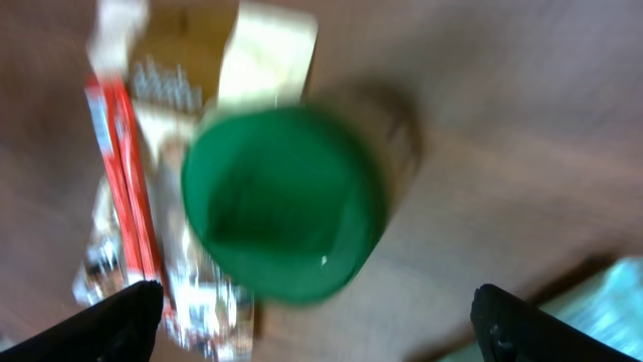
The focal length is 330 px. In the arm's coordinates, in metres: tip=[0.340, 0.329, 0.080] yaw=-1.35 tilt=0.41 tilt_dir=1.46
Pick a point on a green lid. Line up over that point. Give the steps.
Green lid: pixel (282, 182)
Where the gripper would land: (317, 299)
Error right in the image: about -0.011 m
Error up in the image: about 0.034 m
Image right, in the arm's axes = (cos(yaw), sin(yaw)) = (cos(-1.35), sin(-1.35)) = (0.219, -0.976)
Image up, in the arm's axes = (-sin(yaw), cos(yaw)) = (0.976, 0.219)
Move = error right * image right + error up * image up = -0.011 * (0.219, -0.976) + 0.034 * (0.976, 0.219) = (0.031, 0.018) m
Goal = tip + move = (0.340, 0.329) + (0.031, 0.018) = (0.371, 0.347) m
Distance to move = sqrt(0.031^2 + 0.018^2) = 0.036 m
Lined up before moving (within 0.02 m)? 0.036 >= 0.02, so no
